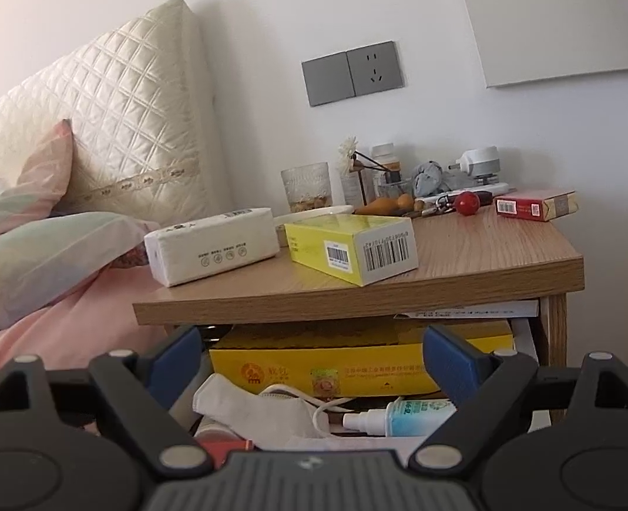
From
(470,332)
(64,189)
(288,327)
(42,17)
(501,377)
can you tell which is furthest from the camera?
(42,17)

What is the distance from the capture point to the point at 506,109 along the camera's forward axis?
2.162 ft

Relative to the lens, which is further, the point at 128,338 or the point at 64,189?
the point at 64,189

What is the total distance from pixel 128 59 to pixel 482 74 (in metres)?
0.643

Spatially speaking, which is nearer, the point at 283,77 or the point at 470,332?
the point at 470,332

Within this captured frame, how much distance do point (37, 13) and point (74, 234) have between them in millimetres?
868

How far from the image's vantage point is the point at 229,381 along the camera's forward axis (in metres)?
0.400

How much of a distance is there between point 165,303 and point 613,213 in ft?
2.375

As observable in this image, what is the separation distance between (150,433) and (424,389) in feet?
1.062

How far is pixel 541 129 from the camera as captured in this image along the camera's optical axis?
0.648m

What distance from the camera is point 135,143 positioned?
728 mm

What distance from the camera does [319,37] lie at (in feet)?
2.370

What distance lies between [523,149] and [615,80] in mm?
223

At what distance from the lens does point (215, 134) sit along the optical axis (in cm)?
79.8

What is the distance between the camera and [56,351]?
1.348 feet

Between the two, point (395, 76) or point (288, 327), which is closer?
point (288, 327)

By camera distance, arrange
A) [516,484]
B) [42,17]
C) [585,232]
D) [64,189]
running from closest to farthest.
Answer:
1. [516,484]
2. [585,232]
3. [64,189]
4. [42,17]

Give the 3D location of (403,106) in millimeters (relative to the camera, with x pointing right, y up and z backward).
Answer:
(155, 255, -713)

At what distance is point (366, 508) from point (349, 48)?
2.545ft

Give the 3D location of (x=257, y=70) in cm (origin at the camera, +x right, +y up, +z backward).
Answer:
(-10.7, 34.9, -77.3)

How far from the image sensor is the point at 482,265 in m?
0.305

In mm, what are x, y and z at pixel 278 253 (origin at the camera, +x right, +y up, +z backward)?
(-41, 3, -498)

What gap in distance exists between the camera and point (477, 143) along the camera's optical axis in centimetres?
69.1
